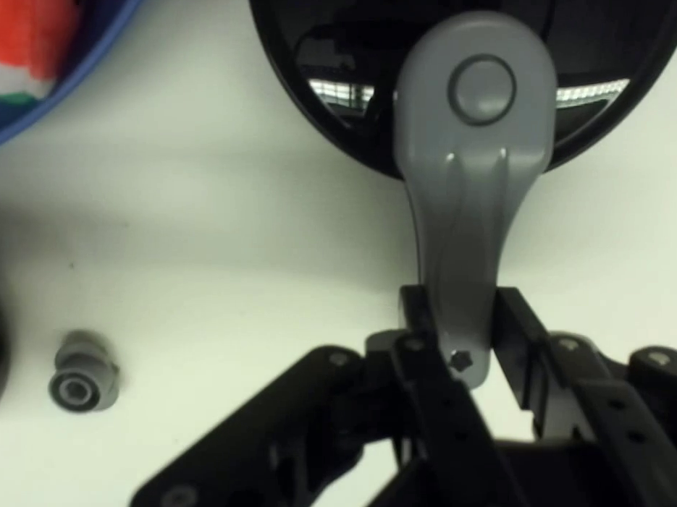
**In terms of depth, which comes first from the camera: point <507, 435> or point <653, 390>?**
Point <653, 390>.

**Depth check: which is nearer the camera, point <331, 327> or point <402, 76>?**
Point <402, 76>.

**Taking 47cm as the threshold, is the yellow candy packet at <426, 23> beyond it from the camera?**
Yellow candy packet not found.

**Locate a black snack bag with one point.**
Not in this picture.

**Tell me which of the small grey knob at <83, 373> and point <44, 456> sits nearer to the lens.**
The small grey knob at <83, 373>.

